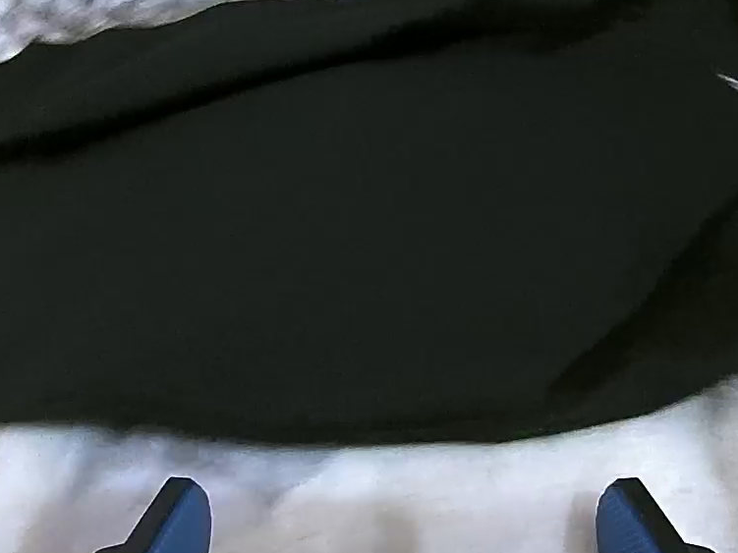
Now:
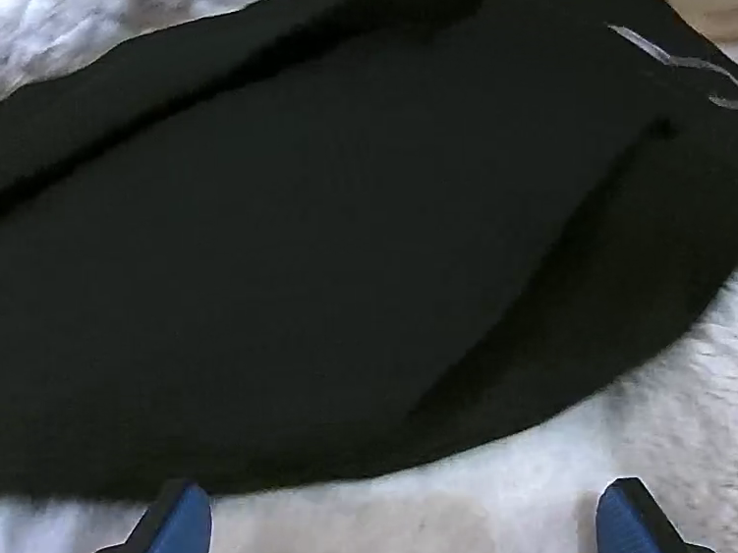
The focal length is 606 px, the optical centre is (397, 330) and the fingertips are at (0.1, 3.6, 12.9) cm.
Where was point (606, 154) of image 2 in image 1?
[731, 184]
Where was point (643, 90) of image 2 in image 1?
out of view
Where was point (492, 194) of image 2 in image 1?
[621, 203]
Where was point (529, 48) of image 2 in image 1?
[647, 79]
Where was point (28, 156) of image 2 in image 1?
[106, 99]
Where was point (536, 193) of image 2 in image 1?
[664, 208]
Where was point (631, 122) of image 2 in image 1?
out of view
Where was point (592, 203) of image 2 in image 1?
[711, 228]
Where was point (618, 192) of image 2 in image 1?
[734, 223]
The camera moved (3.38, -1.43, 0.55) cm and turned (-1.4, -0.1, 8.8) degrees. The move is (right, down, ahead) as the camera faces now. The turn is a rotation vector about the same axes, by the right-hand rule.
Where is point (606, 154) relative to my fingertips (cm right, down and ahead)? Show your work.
In image 1: (731, 184)
Lens distortion: too large to triangulate
Depth ≈ 14.0 cm
Right of the camera ≈ 5.2 cm
Down from the camera ≈ -4.4 cm
Offset = (right, down, depth) − fingertips = (5.2, -4.4, 14.0) − (0.1, 3.6, 12.9) = (5.1, -8.0, 1.1) cm
Would closing now pinch that exact spot? no
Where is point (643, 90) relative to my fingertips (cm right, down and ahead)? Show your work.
In image 1: out of view, so can't triangulate
Depth ≈ 15.5 cm
Right of the camera ≈ 7.1 cm
Down from the camera ≈ -6.9 cm
Offset = (right, down, depth) − fingertips = (7.1, -6.9, 15.5) − (0.1, 3.6, 12.9) = (7.0, -10.5, 2.6) cm
Would closing now pinch that exact spot? no
